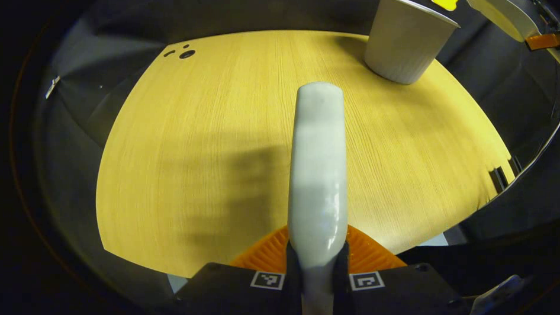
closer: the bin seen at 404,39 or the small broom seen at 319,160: the small broom
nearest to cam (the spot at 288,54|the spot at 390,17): the spot at 390,17
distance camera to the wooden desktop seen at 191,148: 30.2 centimetres
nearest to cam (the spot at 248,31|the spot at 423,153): the spot at 423,153
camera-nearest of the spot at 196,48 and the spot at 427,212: the spot at 427,212
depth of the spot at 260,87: 37.1 centimetres
